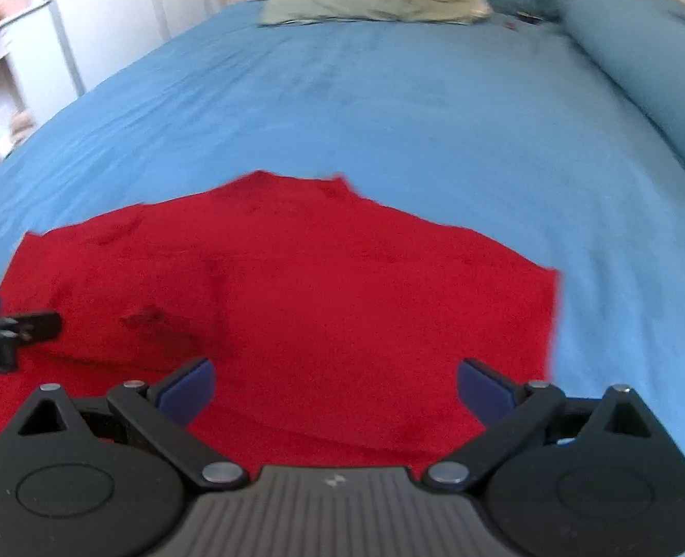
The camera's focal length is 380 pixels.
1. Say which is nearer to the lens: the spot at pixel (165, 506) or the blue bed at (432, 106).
the spot at pixel (165, 506)
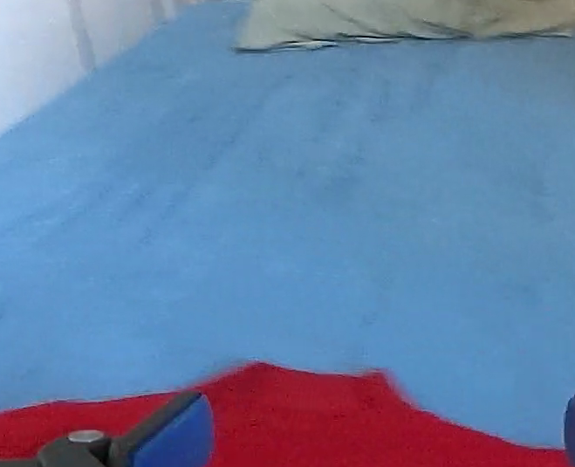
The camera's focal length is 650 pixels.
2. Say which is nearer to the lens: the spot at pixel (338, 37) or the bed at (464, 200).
the bed at (464, 200)
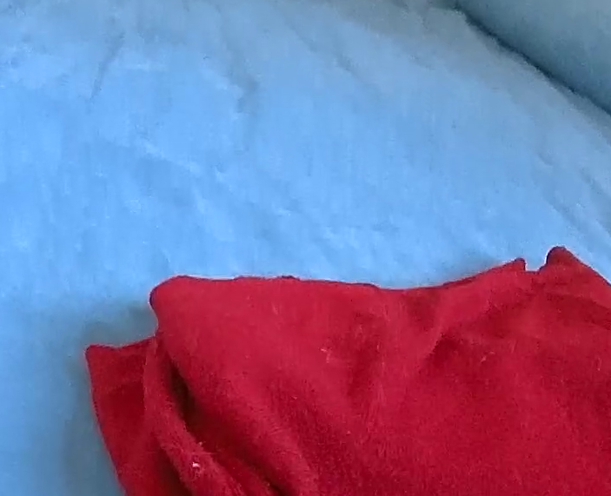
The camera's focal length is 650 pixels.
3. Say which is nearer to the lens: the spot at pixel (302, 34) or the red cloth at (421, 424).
the red cloth at (421, 424)
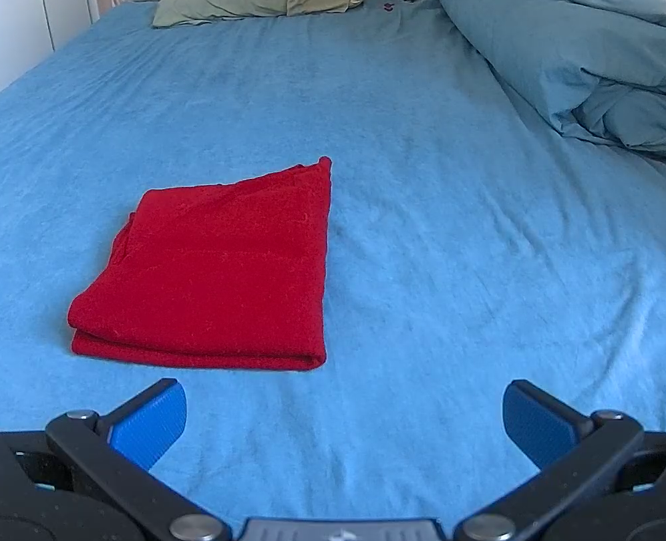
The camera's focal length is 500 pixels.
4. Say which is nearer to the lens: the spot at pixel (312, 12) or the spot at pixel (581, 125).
the spot at pixel (581, 125)
